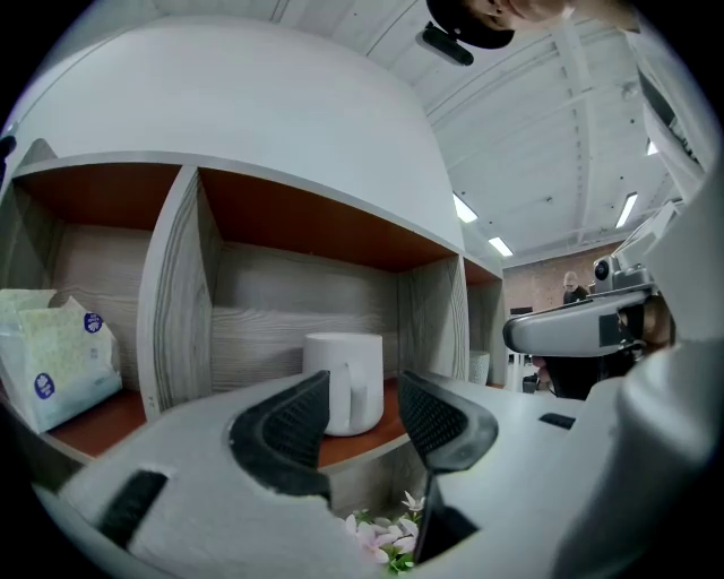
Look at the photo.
* **the surface at 454,207 depth from viewpoint:** 22.6 inches
* **the surface at 441,150 range from camera:** 57.7 inches
* **3D distance between the surface at 441,150 and the surface at 454,207:** 62.0 inches
* **camera range to the surface at 456,372:** 8.5 inches
* **depth margin the surface at 480,212 over the surface at 229,352:** 88.5 inches
* **Distance (the surface at 285,334, the surface at 480,212):** 130.8 inches
